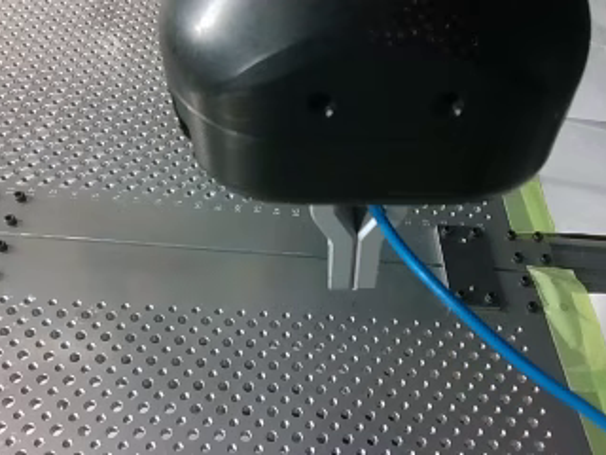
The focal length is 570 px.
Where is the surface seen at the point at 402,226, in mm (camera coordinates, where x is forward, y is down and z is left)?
(603, -1, -105)

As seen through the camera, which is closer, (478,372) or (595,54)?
(478,372)

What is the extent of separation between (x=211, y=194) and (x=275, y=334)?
175 millimetres

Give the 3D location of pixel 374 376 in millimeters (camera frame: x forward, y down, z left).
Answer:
(488, 127, -61)

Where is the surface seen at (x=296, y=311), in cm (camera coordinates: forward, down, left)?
(52.0, 7.7, 0.6)

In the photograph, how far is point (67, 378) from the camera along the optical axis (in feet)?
1.496

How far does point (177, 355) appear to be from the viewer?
1.567ft

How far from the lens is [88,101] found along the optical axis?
0.663 m

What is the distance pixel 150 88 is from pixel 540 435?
1.812 ft

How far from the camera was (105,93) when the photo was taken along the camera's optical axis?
2.214ft

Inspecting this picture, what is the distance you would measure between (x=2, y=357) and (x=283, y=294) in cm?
23.4

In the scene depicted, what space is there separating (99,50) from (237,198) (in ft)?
0.958

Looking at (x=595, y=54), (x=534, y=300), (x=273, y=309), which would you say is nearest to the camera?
(x=273, y=309)

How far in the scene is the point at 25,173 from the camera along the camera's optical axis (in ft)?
1.917

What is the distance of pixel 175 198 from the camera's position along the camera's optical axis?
588mm

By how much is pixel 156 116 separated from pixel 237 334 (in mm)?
293

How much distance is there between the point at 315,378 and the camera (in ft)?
1.577

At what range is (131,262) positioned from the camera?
0.532 meters

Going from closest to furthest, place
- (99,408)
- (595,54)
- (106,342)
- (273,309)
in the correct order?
(99,408) < (106,342) < (273,309) < (595,54)

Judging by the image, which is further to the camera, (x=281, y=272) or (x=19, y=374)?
(x=281, y=272)

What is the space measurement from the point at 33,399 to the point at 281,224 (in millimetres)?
269

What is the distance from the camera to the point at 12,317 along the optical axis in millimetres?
481
